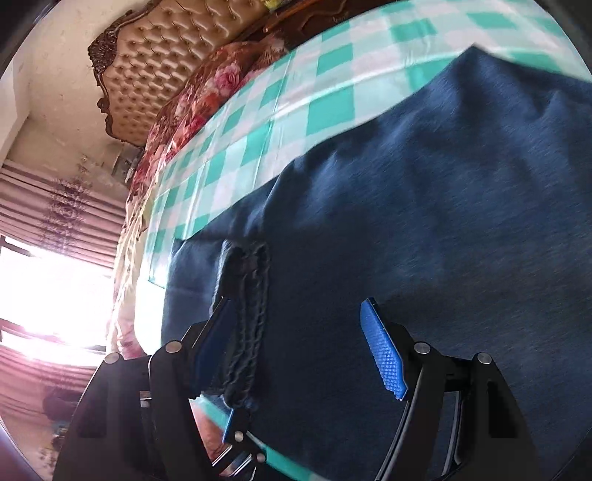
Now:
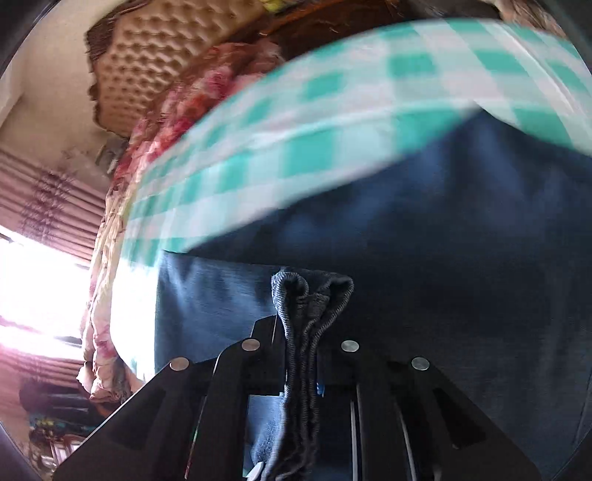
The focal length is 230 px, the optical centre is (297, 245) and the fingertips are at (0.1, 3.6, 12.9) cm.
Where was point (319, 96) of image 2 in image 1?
[331, 67]
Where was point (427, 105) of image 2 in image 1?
[433, 57]
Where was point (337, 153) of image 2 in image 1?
[357, 105]
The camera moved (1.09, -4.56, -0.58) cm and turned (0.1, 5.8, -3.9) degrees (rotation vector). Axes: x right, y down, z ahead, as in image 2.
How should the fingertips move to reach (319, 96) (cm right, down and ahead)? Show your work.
In image 1: (331, 67)
Lens distortion: too large to triangulate
Estimated depth ≈ 23.6 cm
Right of the camera ≈ 2.7 cm
Down from the camera ≈ -18.2 cm
From the fingertips = (right, down, depth) - fingertips = (2.7, -18.2, 23.6) - (0.1, 3.6, 12.9) = (2.6, -21.8, 10.7) cm
Would the fingertips close on that exact spot? no
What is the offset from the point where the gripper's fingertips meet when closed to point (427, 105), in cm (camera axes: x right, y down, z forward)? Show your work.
In image 1: (433, 57)
Lens distortion: too large to triangulate
Estimated depth ≈ 15.2 cm
Right of the camera ≈ 11.6 cm
Down from the camera ≈ -12.6 cm
From the fingertips = (right, down, depth) - fingertips = (11.6, -12.6, 15.2) - (0.1, 3.6, 12.9) = (11.5, -16.2, 2.3) cm
Would the fingertips close on that exact spot? no
